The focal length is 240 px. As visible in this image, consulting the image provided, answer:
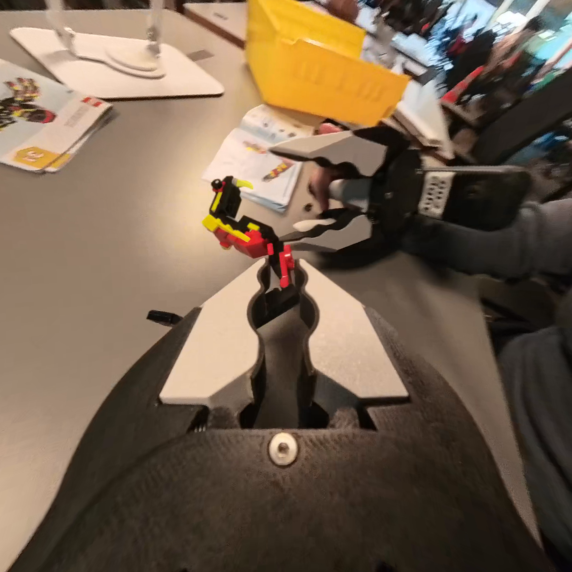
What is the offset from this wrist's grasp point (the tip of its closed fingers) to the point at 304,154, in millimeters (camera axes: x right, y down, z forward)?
(13, -75, 13)

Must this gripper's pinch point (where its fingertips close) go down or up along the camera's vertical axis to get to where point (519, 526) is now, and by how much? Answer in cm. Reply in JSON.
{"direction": "down", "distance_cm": 5.9}

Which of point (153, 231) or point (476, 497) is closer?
point (476, 497)

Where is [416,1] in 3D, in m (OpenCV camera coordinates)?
(1.373, -2.982, 2.517)

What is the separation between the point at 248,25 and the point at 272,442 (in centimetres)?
69.4

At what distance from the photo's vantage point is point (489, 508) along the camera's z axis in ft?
0.149

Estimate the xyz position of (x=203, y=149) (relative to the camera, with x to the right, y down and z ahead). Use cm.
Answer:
(-10.6, -17.4, 30.6)

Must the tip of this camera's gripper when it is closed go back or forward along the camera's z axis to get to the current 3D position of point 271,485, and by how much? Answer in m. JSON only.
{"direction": "back", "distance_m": 0.107}

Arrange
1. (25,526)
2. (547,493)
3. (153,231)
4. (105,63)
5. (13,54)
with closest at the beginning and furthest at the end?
(25,526), (153,231), (547,493), (13,54), (105,63)

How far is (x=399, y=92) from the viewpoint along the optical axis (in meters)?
0.484

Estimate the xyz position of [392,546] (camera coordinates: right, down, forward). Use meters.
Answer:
(0.017, 0.042, 0.039)

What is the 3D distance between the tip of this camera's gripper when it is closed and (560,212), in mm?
372

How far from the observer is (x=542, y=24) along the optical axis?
3.579 meters

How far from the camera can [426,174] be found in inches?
9.00

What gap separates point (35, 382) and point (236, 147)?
0.304 meters

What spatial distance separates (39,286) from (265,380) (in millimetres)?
167

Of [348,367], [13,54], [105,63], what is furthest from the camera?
[105,63]

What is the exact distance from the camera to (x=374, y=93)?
0.475 metres

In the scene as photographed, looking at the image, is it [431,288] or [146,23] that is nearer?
[431,288]

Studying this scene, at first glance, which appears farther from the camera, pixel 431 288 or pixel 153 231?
pixel 431 288

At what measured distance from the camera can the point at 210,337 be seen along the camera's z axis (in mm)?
82

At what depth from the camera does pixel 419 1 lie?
2535mm

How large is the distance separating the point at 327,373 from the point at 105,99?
410 millimetres

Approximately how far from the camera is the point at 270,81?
0.413m

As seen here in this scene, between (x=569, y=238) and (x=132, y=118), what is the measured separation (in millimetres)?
546

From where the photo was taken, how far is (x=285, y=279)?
0.452ft

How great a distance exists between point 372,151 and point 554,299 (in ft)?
1.996
